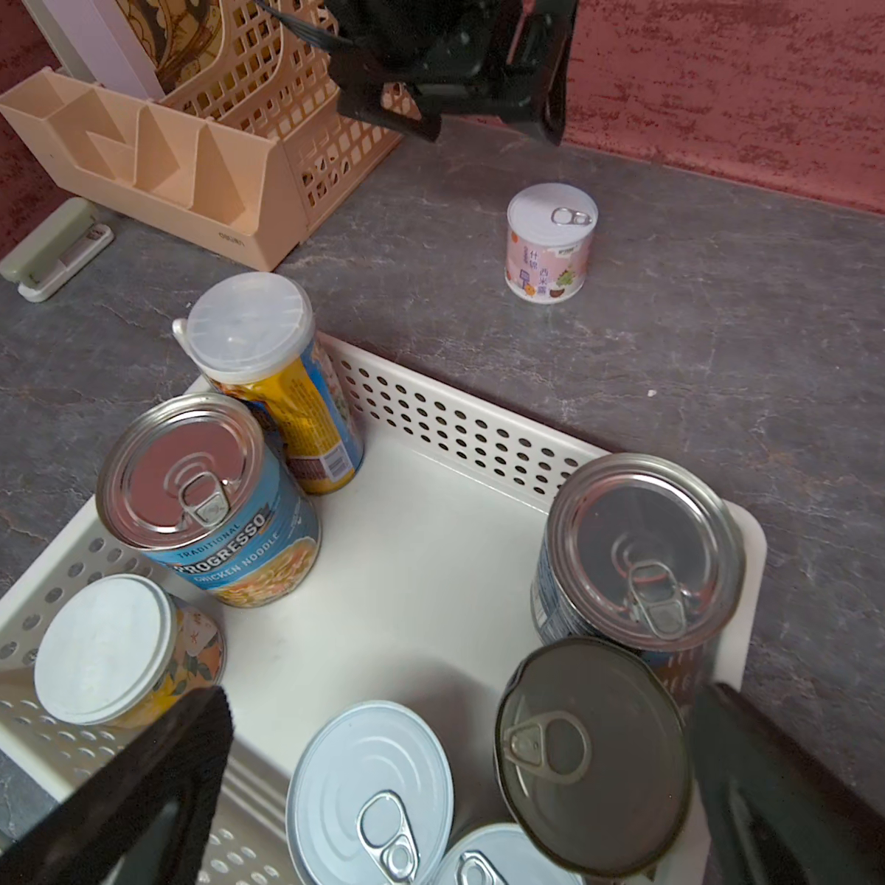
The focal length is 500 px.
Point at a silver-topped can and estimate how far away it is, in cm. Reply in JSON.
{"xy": [639, 579], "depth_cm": 21.9}
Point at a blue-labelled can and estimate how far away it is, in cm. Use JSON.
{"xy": [201, 499], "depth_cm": 25.1}
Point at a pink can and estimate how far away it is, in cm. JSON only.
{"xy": [550, 210], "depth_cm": 42.1}
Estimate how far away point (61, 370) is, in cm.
44.4
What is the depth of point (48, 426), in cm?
41.5
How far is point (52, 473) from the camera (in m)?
0.392
